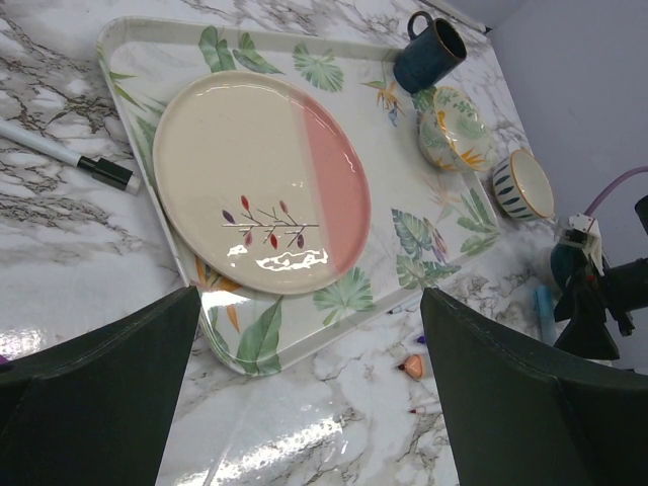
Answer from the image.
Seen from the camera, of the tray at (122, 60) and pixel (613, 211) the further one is pixel (613, 211).
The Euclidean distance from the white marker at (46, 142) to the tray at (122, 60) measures 10 centimetres.
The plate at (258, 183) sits 34 centimetres from the camera.
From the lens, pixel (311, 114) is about 40 centimetres away.
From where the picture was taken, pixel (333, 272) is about 36 centimetres away.
